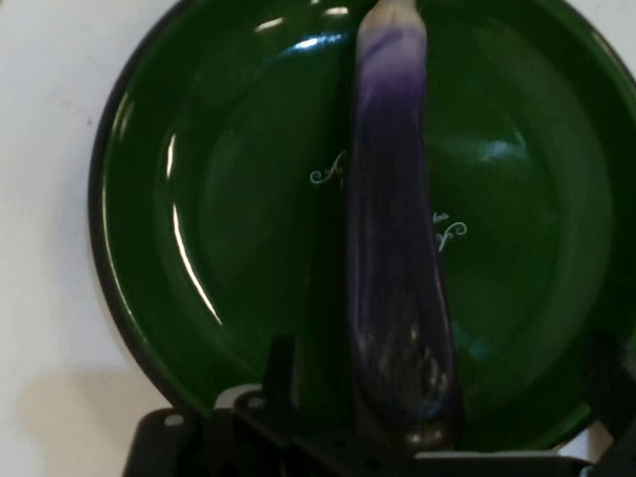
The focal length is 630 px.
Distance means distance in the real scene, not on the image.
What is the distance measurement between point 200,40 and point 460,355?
0.550ft

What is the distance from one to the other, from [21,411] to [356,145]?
0.541 feet

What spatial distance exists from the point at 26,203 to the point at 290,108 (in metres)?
0.12

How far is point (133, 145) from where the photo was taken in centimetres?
25.4

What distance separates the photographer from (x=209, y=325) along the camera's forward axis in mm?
253

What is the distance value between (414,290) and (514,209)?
0.268 ft

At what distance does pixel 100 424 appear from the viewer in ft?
0.81

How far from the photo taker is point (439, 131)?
28.2 cm

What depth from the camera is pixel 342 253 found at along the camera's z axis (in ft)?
0.87

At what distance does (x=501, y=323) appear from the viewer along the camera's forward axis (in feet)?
0.86

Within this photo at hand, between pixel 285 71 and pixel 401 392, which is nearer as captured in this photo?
pixel 401 392

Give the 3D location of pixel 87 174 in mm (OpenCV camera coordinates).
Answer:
(-98, -27, 274)

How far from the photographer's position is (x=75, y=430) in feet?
0.81

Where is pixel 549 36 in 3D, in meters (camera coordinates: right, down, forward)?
(0.098, -0.086, 0.273)

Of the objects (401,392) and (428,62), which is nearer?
(401,392)

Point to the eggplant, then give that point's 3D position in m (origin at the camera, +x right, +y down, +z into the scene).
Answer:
(399, 304), at (0.028, 0.023, 0.218)

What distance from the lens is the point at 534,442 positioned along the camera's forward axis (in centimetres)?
22.8
